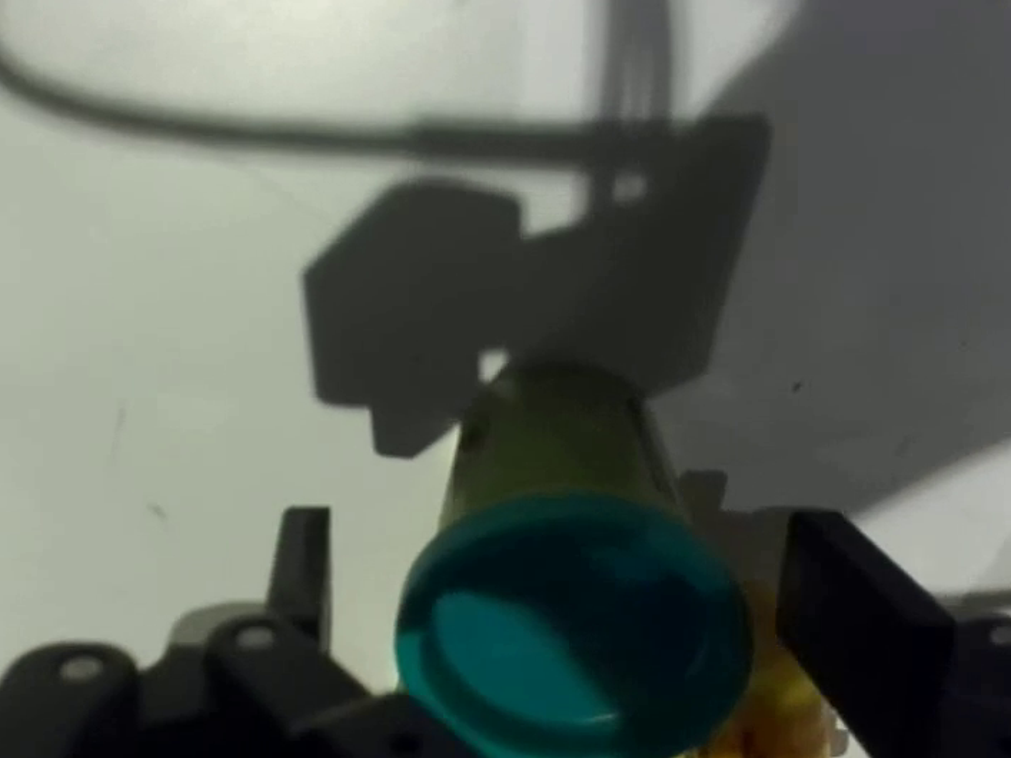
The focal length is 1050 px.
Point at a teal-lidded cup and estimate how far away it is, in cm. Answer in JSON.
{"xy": [569, 621], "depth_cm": 15.3}
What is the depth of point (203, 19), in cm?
16.5
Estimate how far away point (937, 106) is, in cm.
15.9
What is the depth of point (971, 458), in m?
0.191
